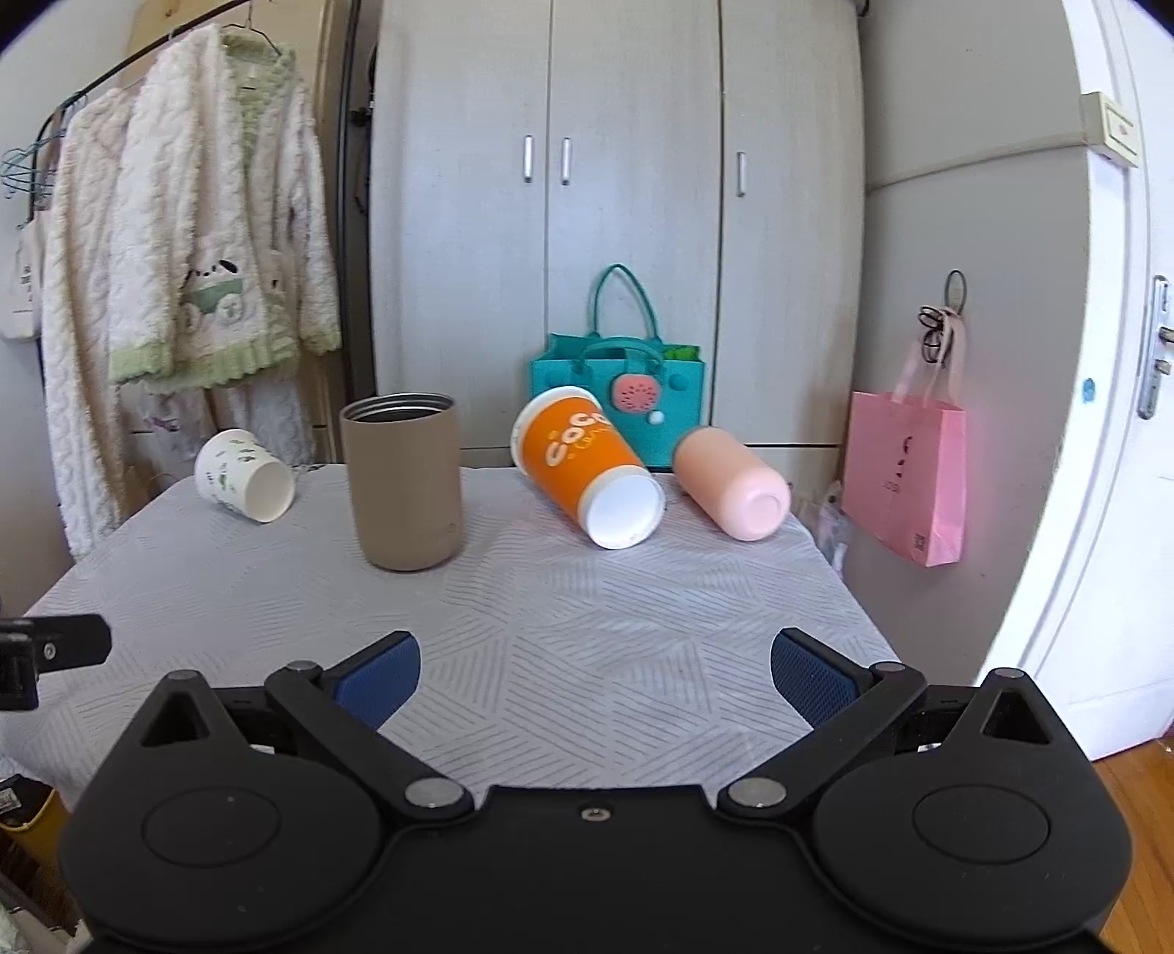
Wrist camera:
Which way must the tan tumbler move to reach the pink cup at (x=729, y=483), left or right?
Right

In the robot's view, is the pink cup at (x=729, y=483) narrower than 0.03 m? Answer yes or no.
No

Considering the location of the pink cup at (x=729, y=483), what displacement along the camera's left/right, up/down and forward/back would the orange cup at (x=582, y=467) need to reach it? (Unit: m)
Right: 0.104 m, down: 0.010 m, forward: 0.005 m

